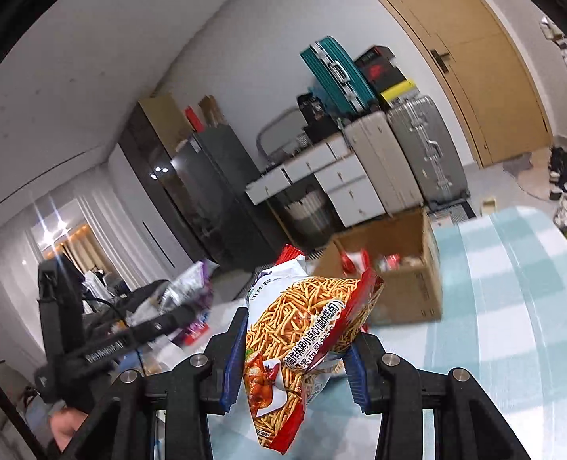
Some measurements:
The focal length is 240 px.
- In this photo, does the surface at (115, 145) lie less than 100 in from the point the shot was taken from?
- No.
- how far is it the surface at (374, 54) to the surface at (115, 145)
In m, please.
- 4.040 m or so.
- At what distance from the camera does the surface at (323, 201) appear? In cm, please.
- The surface at (323, 201) sits about 231.0 cm away.
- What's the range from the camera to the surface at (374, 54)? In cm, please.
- Looks like 153.7 cm.
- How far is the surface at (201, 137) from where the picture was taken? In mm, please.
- Roughly 2412 mm from the viewpoint.
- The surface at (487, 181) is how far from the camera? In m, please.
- 1.530 m or so.
